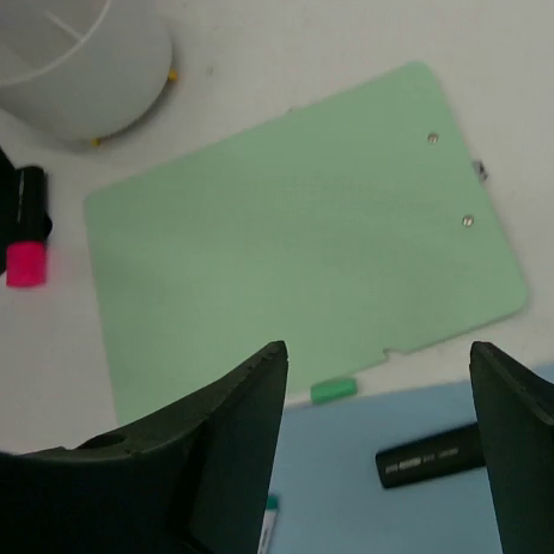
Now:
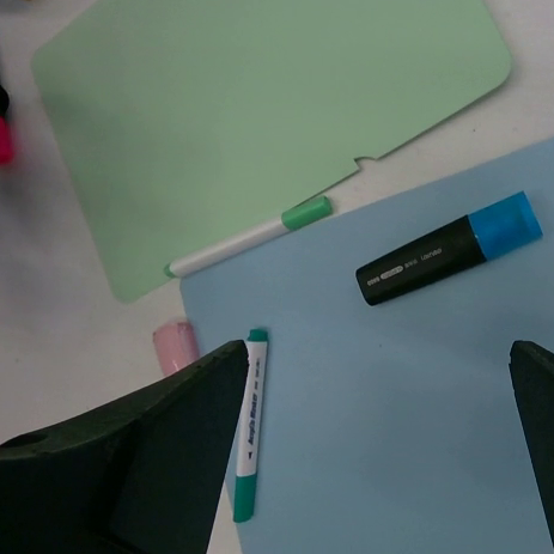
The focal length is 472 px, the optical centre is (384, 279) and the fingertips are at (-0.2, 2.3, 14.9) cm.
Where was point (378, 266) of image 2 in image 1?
[398, 453]
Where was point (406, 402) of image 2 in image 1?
out of view
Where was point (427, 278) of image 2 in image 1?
[442, 473]
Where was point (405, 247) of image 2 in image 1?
[426, 439]
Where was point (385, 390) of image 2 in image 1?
out of view
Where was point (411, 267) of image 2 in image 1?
[428, 461]
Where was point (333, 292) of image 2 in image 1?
[349, 469]
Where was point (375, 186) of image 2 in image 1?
[398, 375]
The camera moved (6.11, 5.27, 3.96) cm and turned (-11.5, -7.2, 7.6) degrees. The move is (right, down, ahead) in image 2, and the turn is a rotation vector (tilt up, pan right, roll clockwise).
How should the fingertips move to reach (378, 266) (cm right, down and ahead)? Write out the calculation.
Match in image 1: (398, 453)
Lens distortion: small
Corrected for the turn = (398, 453) rotated by (11.5, 7.2, -7.6) degrees = (472, 346)
Disparity in x = 472 − 378 = 94 px
Pixels from centre = 472 − 384 = 88 px
Depth = (focal length × move right − pixels from centre × move ahead) / disparity = (472 × 6.11 − 88 × 3.96) / 94 = (2883.92 − 348.48) / 94 = 2535.44 / 94 = 27.0 cm
Right of the camera = (x − centre x) × depth / focal length = (378 − 384) × 27.0 / 472 = -0.3 cm
Down from the camera = (y − centre y) × depth / focal length = (266 − 279) × 27.0 / 472 = -0.7 cm
From the fingertips = (right, down, depth) − fingertips = (-0.3, -0.7, 27.0) − (-0.2, 2.3, 14.9) = (-0.1, -3.0, 12.1) cm
Between the fingers? no
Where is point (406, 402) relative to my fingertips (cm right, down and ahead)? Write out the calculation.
Match in image 1: out of view, so can't triangulate
Depth by eye ≈ 27.6 cm
Right of the camera = (x − centre x) × depth / focal length = (406 − 384) × 27.6 / 472 = 1.3 cm
Down from the camera = (y − centre y) × depth / focal length = (402 − 279) × 27.6 / 472 = 7.2 cm
From the fingertips = (right, down, depth) − fingertips = (1.3, 7.2, 27.6) − (-0.2, 2.3, 14.9) = (1.5, 4.9, 12.7) cm
Between the fingers? no
